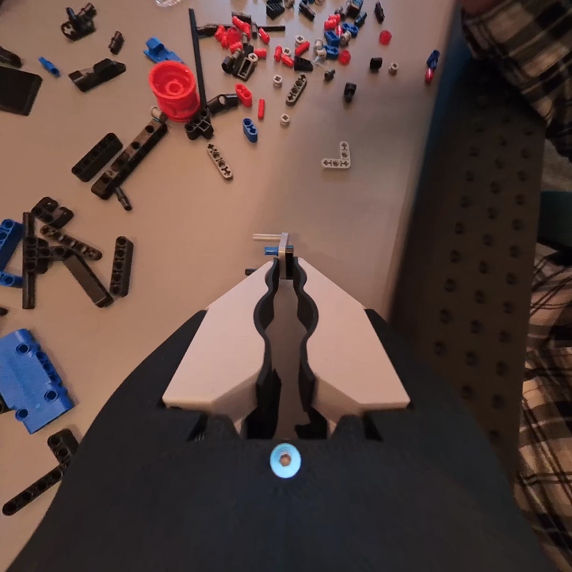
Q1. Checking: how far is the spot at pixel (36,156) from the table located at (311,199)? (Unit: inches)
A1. Roughly 7.6 inches in a straight line.

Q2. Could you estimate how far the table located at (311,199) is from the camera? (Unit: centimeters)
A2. Its depth is about 19.2 centimeters.

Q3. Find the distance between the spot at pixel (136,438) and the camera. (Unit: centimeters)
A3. Estimated at 5.6 centimeters.

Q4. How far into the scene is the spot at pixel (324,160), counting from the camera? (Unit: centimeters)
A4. It's roughly 19.5 centimeters from the lens.

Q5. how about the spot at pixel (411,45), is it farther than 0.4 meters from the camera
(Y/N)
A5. N

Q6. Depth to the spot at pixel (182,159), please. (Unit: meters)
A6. I'd estimate 0.186 meters.

